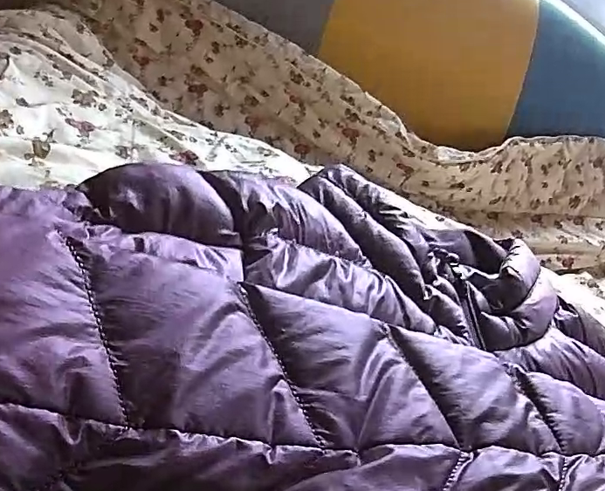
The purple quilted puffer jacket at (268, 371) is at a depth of 145 millimeters.
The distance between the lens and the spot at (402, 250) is 282 millimeters.
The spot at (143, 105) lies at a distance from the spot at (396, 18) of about 483 millimeters.
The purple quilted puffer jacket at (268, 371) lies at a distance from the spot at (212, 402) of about 23 millimeters.
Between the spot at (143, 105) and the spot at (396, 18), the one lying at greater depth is the spot at (396, 18).
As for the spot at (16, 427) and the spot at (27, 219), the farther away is the spot at (27, 219).
